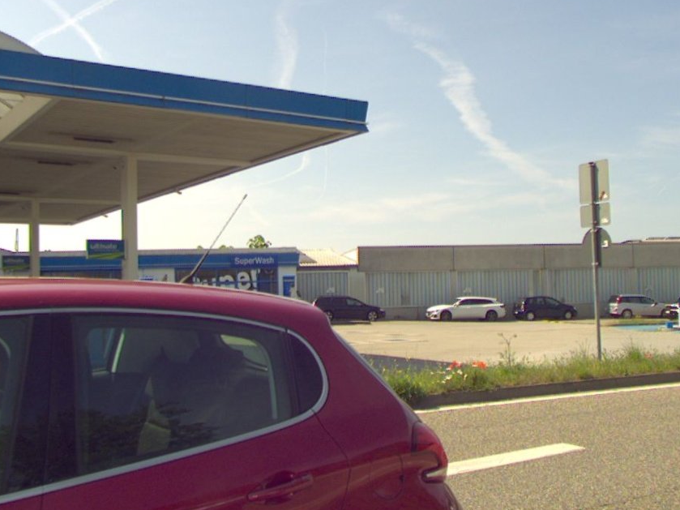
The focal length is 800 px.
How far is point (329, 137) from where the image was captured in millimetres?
18789

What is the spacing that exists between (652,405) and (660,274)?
4829cm

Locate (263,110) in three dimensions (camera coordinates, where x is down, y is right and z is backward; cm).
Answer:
(-283, -160, -1644)

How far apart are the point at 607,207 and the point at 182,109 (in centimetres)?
793

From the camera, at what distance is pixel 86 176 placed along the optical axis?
23.0m

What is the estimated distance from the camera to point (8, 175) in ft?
72.8

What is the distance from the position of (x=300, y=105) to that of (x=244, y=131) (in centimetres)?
171

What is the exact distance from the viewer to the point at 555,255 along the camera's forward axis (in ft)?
176

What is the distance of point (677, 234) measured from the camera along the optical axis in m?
62.7

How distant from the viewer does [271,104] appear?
16.6 m

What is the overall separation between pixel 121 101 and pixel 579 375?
9.12m

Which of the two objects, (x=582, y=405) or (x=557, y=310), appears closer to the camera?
(x=582, y=405)

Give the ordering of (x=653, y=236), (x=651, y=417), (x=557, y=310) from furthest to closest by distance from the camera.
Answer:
(x=653, y=236) > (x=557, y=310) > (x=651, y=417)

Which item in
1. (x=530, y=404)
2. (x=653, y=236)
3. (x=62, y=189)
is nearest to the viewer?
(x=530, y=404)

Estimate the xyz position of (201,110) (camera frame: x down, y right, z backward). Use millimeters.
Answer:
(-2733, -2748, -15701)

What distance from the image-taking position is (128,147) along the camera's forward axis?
19268mm

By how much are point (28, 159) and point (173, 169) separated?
4.14 meters

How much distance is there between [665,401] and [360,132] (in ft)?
33.2

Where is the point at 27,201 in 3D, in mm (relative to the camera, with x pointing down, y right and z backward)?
(-1801, -10956, -27232)

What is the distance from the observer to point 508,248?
52.6 metres

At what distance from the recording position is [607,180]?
12.5 meters

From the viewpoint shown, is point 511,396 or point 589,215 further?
point 589,215

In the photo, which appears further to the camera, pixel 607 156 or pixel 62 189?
pixel 62 189
